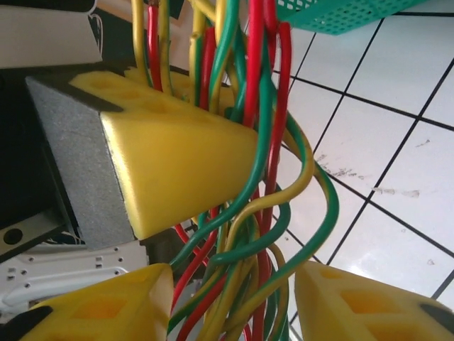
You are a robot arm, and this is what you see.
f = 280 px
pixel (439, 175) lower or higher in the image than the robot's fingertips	higher
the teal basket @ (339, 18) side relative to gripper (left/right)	right
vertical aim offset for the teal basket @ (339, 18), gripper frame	0.090m up
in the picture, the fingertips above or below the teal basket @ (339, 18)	below
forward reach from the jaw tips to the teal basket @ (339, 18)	0.297m
